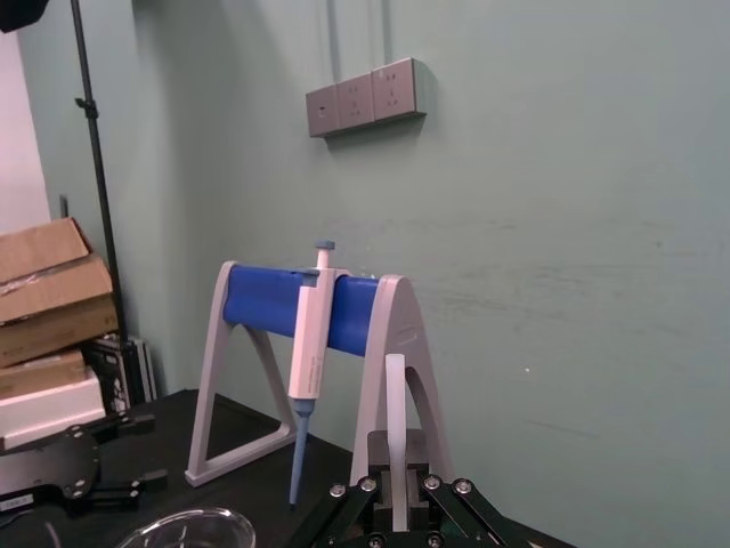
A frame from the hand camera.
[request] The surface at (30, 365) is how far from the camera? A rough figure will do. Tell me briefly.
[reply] 1496 mm.
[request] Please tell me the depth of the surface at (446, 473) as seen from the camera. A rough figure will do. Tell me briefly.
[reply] Somewhere near 451 mm.
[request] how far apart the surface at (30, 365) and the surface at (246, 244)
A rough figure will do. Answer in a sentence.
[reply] They're about 971 mm apart.
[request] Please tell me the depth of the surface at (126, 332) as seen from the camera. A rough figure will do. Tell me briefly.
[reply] About 1109 mm.
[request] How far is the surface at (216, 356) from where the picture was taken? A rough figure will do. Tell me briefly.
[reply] Somewhere near 556 mm.
